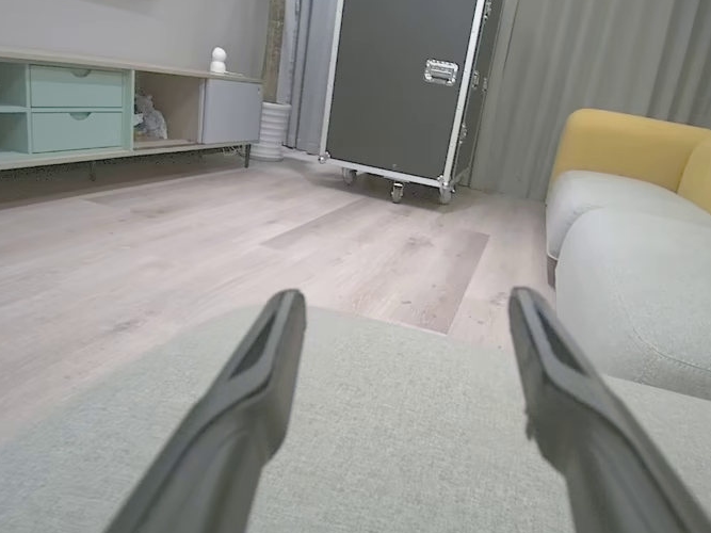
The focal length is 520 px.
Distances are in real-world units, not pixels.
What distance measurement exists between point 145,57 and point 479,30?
162.3 cm

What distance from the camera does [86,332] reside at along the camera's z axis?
1137mm

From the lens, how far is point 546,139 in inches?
137.24

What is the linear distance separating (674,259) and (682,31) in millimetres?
2965

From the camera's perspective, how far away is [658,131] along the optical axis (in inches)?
98.38

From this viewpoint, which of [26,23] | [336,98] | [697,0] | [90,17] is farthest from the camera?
[697,0]

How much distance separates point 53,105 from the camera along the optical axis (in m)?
1.822

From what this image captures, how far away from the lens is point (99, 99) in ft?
6.551

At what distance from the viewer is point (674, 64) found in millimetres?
3139

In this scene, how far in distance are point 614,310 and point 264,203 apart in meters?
1.819

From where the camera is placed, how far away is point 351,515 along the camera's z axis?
267 millimetres

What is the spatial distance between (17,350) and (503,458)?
1040mm

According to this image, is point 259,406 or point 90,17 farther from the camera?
point 90,17

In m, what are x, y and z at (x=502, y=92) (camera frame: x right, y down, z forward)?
(1.013, -1.206, 3.511)

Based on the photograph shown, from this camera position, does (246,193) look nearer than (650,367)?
No

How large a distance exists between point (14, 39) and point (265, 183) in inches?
45.61

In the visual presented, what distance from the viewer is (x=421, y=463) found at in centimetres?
30.8

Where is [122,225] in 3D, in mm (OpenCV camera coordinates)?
(-779, -138, 1812)

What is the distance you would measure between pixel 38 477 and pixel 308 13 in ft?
13.120

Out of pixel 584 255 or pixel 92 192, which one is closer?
pixel 584 255

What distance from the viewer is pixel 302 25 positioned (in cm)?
382.0

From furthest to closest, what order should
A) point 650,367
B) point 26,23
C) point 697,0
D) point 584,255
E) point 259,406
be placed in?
1. point 697,0
2. point 26,23
3. point 584,255
4. point 650,367
5. point 259,406

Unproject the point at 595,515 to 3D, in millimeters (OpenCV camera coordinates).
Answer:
(31, 32, 64)
